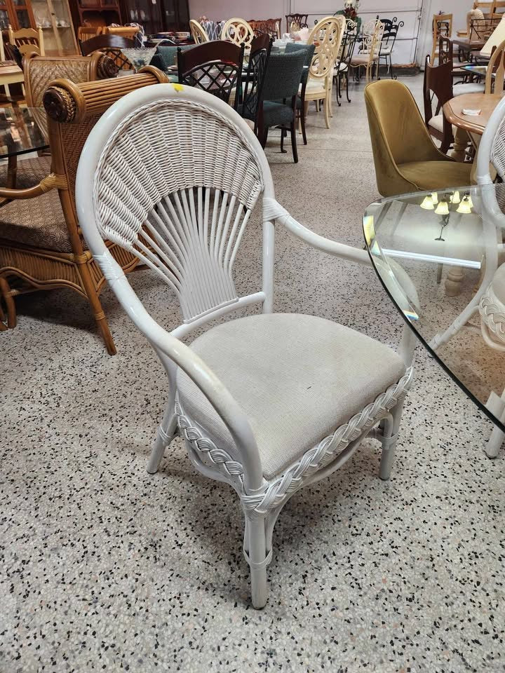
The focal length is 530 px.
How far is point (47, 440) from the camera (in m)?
1.644
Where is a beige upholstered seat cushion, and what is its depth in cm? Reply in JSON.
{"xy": [288, 381], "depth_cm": 113.4}
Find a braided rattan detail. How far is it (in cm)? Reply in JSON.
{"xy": [308, 458], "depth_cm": 104.2}
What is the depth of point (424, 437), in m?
1.626
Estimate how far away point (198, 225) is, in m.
1.318
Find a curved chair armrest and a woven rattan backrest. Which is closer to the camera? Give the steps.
Curved chair armrest: pixel (190, 369), depth ≈ 92.4 cm
Woven rattan backrest: pixel (179, 191), depth ≈ 128.4 cm
Comparison: 92.4 < 128.4
Answer: curved chair armrest
